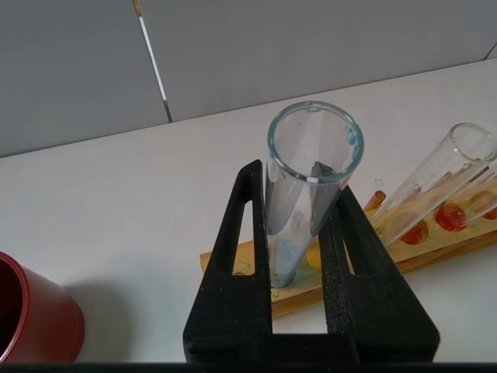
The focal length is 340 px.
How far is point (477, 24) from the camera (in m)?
0.37
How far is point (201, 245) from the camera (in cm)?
29.3
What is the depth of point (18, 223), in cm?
29.8
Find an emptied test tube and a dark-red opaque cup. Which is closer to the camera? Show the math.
Emptied test tube: at (462, 169), depth ≈ 12.0 cm
Dark-red opaque cup: at (5, 315), depth ≈ 25.2 cm
Comparison: 12.0 < 25.2
Closer to the camera: emptied test tube
